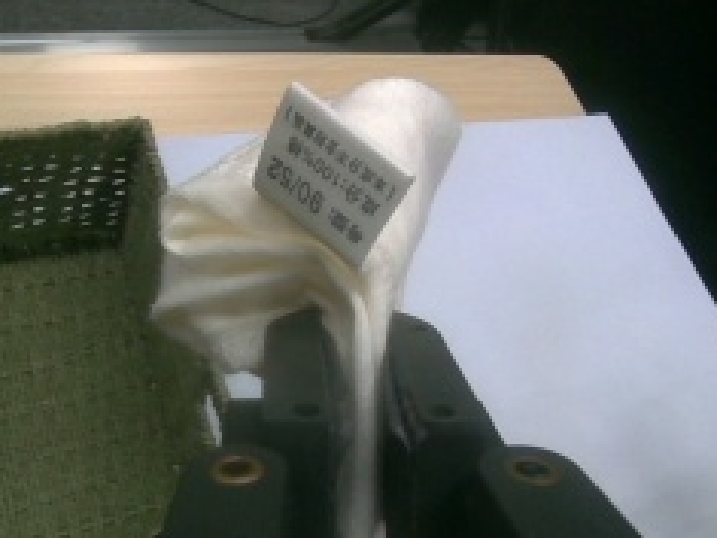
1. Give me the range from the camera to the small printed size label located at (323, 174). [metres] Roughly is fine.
0.09 metres
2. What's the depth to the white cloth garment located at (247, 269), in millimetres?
106 millimetres
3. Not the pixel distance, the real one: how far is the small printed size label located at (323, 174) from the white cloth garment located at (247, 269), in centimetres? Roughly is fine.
2 centimetres
